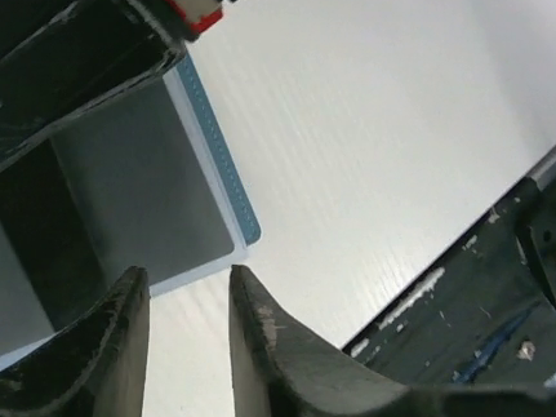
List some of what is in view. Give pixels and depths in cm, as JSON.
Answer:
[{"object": "white table", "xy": [412, 53], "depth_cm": 27.2}]

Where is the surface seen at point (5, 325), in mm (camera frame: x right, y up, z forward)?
(-93, -40, 179)

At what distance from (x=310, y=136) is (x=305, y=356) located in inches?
6.59

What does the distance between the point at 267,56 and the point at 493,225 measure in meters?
0.16

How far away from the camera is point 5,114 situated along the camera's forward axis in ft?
0.48

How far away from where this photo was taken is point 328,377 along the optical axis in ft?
0.26

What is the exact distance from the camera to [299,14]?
237mm

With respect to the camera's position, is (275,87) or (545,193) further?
(545,193)

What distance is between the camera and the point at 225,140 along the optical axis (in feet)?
0.73

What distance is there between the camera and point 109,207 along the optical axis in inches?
7.62

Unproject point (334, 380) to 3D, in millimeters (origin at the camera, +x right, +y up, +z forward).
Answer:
(7, -23, 78)

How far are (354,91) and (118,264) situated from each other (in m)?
0.13

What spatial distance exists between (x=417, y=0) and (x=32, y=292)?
21.2cm

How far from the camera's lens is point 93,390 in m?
0.07

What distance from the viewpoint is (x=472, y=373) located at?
12.41 inches

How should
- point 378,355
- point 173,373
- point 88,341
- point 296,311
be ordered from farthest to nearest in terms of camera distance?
point 378,355 > point 296,311 > point 173,373 > point 88,341

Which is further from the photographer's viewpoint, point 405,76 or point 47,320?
point 405,76

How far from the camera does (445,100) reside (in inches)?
11.28
